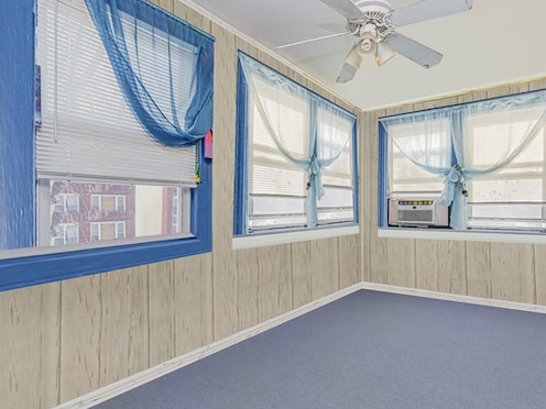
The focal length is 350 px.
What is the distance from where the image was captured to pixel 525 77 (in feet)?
12.0

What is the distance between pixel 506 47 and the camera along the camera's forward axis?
120 inches

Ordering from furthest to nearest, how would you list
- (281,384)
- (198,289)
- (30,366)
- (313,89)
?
1. (313,89)
2. (198,289)
3. (281,384)
4. (30,366)

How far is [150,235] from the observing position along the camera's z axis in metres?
2.43

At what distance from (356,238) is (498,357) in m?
2.35

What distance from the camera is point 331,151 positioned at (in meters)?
4.16

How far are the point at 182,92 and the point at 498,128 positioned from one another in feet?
11.5

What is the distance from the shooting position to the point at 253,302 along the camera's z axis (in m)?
3.09

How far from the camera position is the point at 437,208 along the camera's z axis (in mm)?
4250

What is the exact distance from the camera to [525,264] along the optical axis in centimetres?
370

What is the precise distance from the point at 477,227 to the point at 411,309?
1.32 meters

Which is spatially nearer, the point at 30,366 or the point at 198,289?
the point at 30,366

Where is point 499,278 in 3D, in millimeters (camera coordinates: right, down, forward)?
(2608, 857, 3850)

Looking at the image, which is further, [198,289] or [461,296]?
[461,296]

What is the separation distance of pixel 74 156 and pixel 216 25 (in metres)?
1.54

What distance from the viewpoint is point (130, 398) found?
2.07 metres

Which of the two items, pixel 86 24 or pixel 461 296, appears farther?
pixel 461 296

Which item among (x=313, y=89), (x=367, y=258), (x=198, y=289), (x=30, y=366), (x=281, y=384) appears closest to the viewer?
(x=30, y=366)

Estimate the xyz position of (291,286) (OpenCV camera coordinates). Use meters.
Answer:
(0.19, 0.84, 3.51)

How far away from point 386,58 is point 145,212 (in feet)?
6.55

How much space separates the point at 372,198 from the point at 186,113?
3.12 m

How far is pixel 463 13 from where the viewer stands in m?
2.52

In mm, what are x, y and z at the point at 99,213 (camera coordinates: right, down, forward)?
(-1061, 58, 2178)
